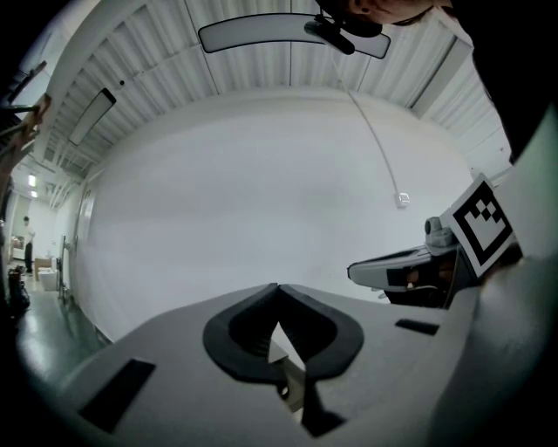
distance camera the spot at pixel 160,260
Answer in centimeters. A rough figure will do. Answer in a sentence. The spot at pixel 160,260 sits 61 cm from the camera.
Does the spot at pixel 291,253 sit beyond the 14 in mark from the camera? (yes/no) Yes.
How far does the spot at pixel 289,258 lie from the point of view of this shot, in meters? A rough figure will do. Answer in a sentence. The camera sees the spot at pixel 289,258 at a depth of 0.59 m.
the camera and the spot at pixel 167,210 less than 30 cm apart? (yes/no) No.
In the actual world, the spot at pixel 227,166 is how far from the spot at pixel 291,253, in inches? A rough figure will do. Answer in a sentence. Measured point to point, the spot at pixel 227,166 and the spot at pixel 291,253 are 24 in apart.
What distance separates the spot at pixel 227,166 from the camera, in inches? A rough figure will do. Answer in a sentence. Relative to the camera, the spot at pixel 227,166 sits at a depth of 28 in.
